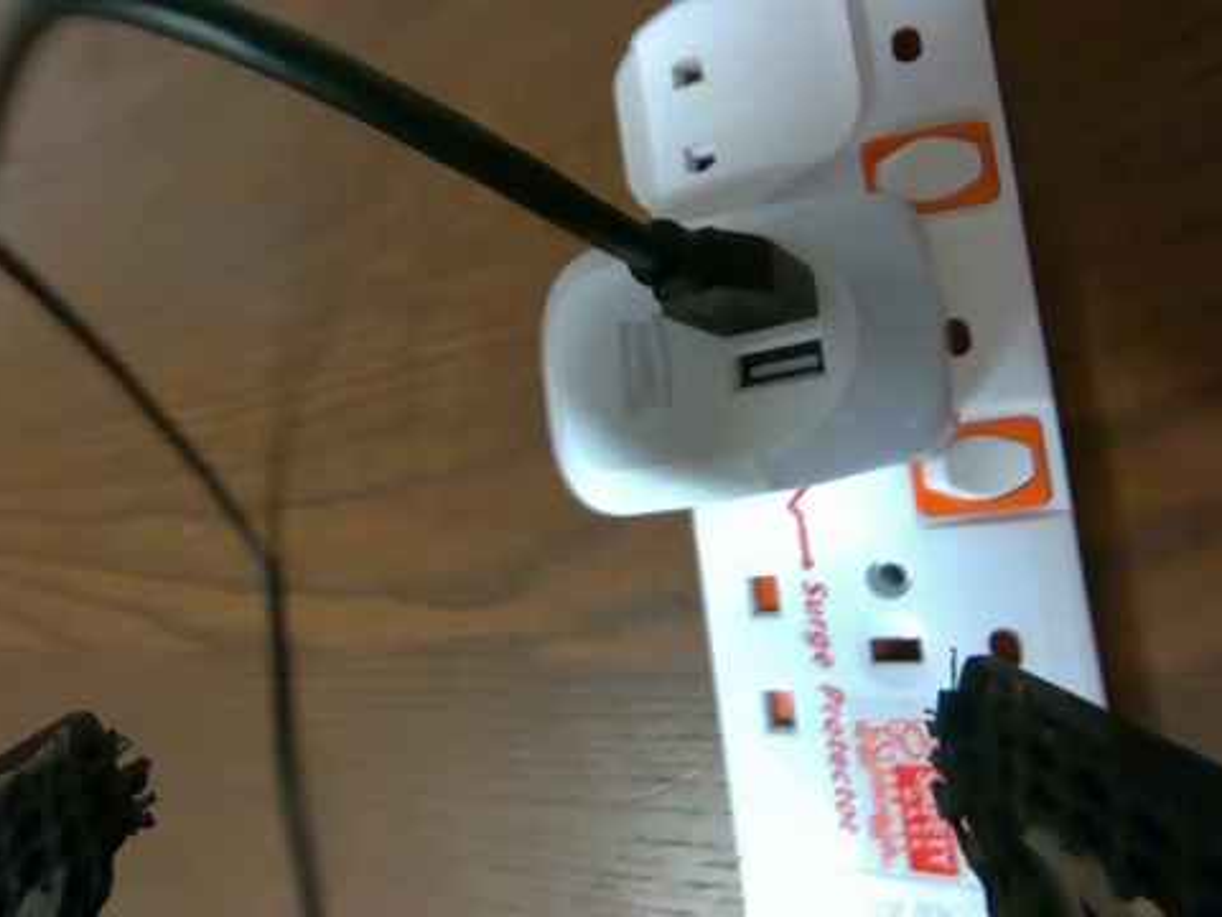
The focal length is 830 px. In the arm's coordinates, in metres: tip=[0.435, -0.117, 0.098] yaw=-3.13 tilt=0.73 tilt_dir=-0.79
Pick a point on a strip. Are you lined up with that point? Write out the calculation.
Strip: at (854, 714)
Spot straight below the gripper: (724, 653)
Error right in the picture ≈ 0.025 m
Error up in the picture ≈ -0.008 m
Picture right, in the arm's axes = (cos(yaw), sin(yaw)) = (cos(-3.13), sin(-3.13)) = (-1.000, -0.012)
Picture up, in the arm's axes = (-sin(yaw), cos(yaw)) = (0.012, -1.000)
Move = error right * picture right + error up * picture up = 0.025 * (-1.000, -0.012) + (-0.008) * (0.012, -1.000) = (-0.025, 0.008) m
New position = tip + move = (0.435, -0.117) + (-0.025, 0.008) = (0.410, -0.109) m
Distance to move = sqrt((-0.025)^2 + 0.008^2) = 0.026 m
Lined up (within 0.02 m)? 0.026 >= 0.02, so no
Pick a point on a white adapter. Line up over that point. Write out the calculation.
White adapter: at (739, 383)
Spot straight below the gripper: (724, 653)
Error right in the picture ≈ 0.015 m
Error up in the picture ≈ 0.049 m
Picture right, in the arm's axes = (cos(yaw), sin(yaw)) = (cos(-3.13), sin(-3.13)) = (-1.000, -0.012)
Picture up, in the arm's axes = (-sin(yaw), cos(yaw)) = (0.012, -1.000)
Move = error right * picture right + error up * picture up = 0.015 * (-1.000, -0.012) + 0.049 * (0.012, -1.000) = (-0.014, -0.049) m
New position = tip + move = (0.435, -0.117) + (-0.014, -0.049) = (0.421, -0.166) m
Distance to move = sqrt((-0.014)^2 + (-0.049)^2) = 0.051 m
Already lined up (within 0.02 m)? 0.051 >= 0.02, so no
